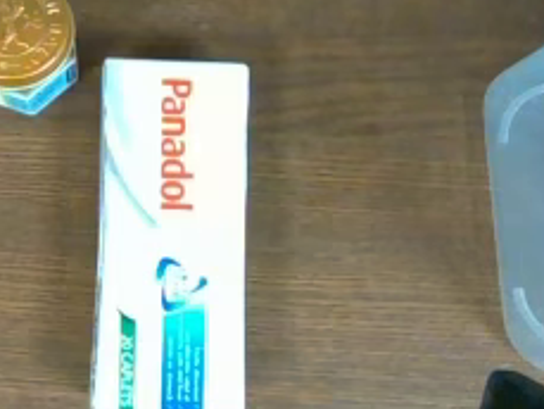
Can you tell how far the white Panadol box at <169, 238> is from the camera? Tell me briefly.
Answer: Close to 25.8 centimeters.
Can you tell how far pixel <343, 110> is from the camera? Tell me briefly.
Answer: Close to 30.9 centimeters.
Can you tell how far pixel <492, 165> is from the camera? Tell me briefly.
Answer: Close to 31.6 centimeters.
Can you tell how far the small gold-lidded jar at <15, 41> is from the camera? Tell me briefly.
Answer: Close to 23.4 centimeters.
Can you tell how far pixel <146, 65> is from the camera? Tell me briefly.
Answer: Close to 26.5 centimeters.
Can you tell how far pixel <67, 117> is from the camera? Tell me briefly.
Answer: Close to 28.5 centimeters.
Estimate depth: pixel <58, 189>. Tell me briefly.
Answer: The camera is 28.1 centimeters from pixel <58, 189>.
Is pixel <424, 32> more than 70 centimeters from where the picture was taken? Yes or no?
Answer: no
